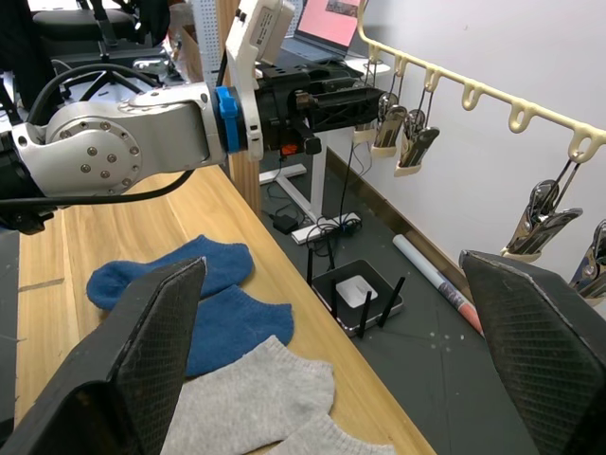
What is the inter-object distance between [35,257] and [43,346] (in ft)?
0.494

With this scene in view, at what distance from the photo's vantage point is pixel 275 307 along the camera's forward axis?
0.401 m

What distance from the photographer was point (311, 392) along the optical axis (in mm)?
329

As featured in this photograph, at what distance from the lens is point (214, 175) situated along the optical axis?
0.633 metres

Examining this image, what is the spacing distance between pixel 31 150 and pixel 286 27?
0.599 feet

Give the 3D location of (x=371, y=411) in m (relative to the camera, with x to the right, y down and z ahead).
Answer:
(0.060, 0.164, 0.322)

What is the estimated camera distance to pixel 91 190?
0.819ft

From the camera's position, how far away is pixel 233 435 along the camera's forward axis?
299 mm

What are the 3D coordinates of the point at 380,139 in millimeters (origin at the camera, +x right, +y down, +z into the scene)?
(61, -68, 295)

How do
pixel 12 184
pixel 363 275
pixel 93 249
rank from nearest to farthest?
pixel 12 184 < pixel 93 249 < pixel 363 275

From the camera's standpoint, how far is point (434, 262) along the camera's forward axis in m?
1.265

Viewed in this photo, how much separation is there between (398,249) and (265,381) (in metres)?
1.099

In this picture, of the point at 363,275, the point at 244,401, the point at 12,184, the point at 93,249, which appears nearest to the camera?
the point at 12,184

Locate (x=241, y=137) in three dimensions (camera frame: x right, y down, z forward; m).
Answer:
(-0.047, -0.066, 0.279)

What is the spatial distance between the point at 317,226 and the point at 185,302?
1277 mm

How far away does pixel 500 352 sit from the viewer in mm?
86

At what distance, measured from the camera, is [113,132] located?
9.36 inches

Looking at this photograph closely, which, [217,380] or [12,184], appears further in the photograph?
[217,380]

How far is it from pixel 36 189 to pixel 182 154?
0.315ft

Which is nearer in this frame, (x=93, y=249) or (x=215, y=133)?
(x=215, y=133)

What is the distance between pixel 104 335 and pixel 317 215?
1355 mm

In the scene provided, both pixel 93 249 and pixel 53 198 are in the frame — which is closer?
pixel 53 198

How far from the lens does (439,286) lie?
118.9cm
